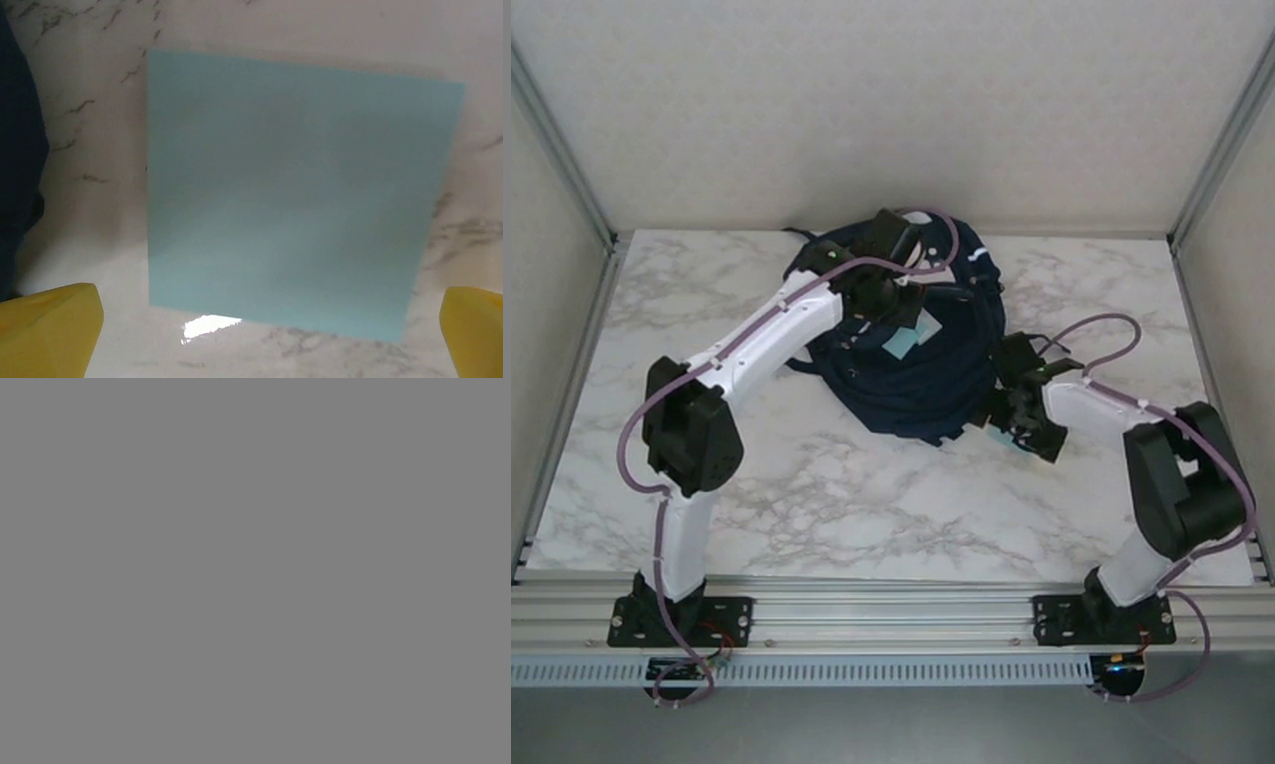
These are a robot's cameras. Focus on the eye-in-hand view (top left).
* **vertical aim offset for the glossy pale-blue square sheet at <295, 193>, gripper frame:** Up by 2.4 centimeters
* **lateral move to align with the glossy pale-blue square sheet at <295, 193>:** Right by 0.7 centimeters
* **remaining fingertip advance to the glossy pale-blue square sheet at <295, 193>:** 1.7 centimeters
